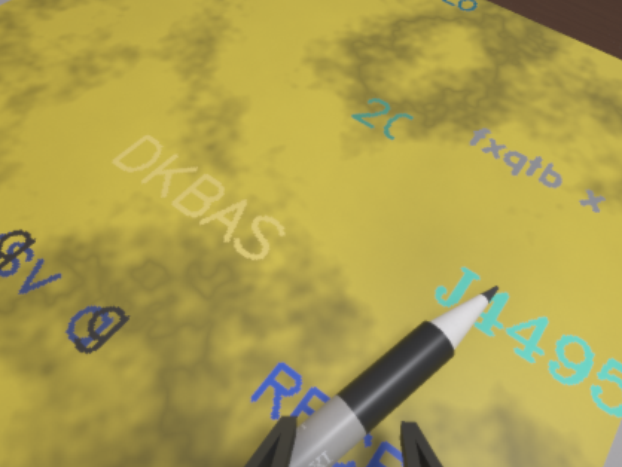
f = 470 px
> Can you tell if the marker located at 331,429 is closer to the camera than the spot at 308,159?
yes
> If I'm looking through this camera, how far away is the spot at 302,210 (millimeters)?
around 175 millimeters
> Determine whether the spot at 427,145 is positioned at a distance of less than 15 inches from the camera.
yes
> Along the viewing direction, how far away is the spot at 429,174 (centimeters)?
around 18.3 centimeters
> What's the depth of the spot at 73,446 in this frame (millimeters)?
around 137 millimeters
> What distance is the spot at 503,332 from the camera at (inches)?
around 5.8 inches
